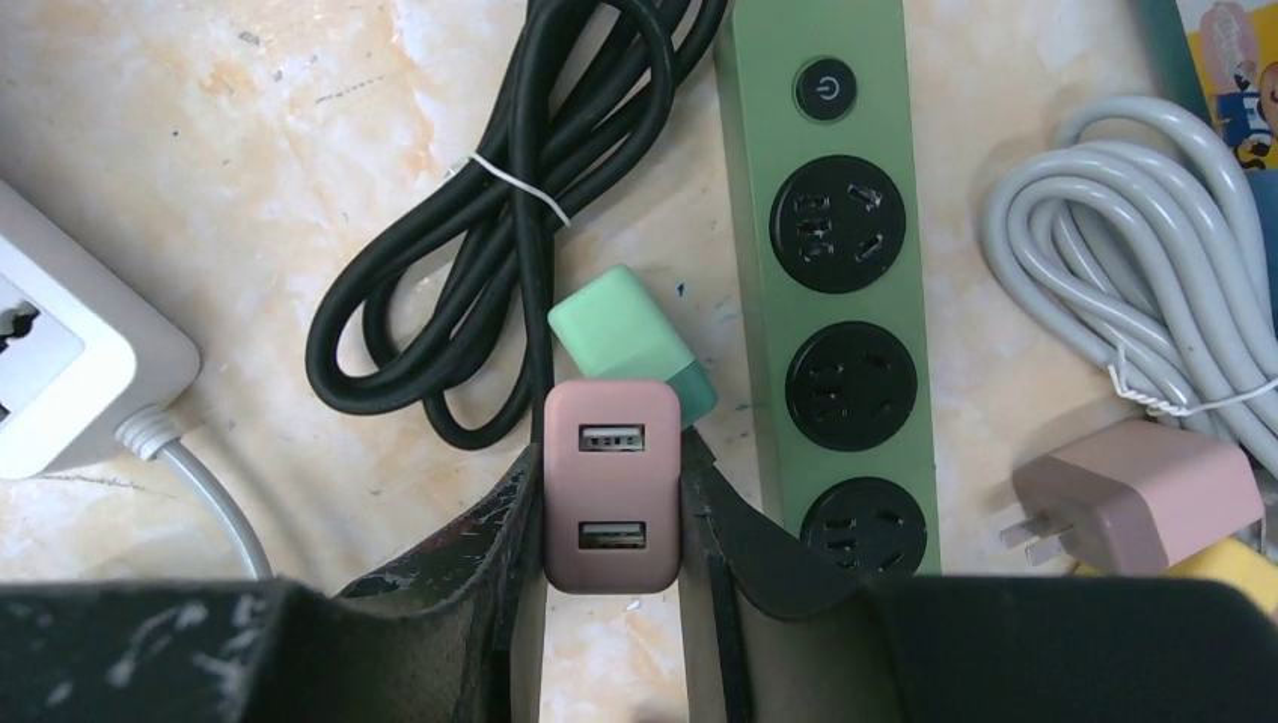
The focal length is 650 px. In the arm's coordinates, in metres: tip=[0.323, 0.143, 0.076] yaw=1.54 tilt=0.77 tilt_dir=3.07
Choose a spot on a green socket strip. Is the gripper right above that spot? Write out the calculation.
Green socket strip: pixel (814, 76)
Spot straight below the gripper: (622, 455)
Error right in the picture ≈ 0.050 m
Error up in the picture ≈ 0.094 m
Picture right, in the arm's axes = (cos(yaw), sin(yaw)) = (cos(1.54), sin(1.54)) = (0.031, 1.000)
Picture up, in the arm's axes = (-sin(yaw), cos(yaw)) = (-1.000, 0.031)
Move = error right × picture right + error up × picture up = 0.050 × (0.031, 1.000) + 0.094 × (-1.000, 0.031) = (-0.092, 0.053) m
Goal = tip + move = (0.323, 0.143) + (-0.092, 0.053) = (0.231, 0.196) m
Distance to move = √((-0.092)² + 0.053²) = 0.106 m
Lined up (within 0.02 m)? 0.106 ≥ 0.02, so no
